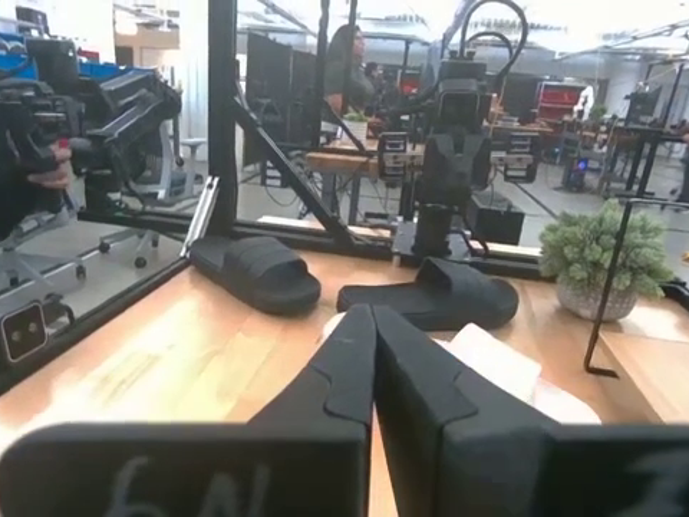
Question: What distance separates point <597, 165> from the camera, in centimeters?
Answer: Approx. 453.4 centimeters.

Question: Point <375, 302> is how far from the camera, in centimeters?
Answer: Approx. 54.6 centimeters.

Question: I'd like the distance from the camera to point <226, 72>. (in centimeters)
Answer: Approx. 73.2 centimeters.

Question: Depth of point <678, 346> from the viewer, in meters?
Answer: Approx. 0.467 meters.

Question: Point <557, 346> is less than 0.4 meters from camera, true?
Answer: No.

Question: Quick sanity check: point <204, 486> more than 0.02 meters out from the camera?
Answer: Yes.

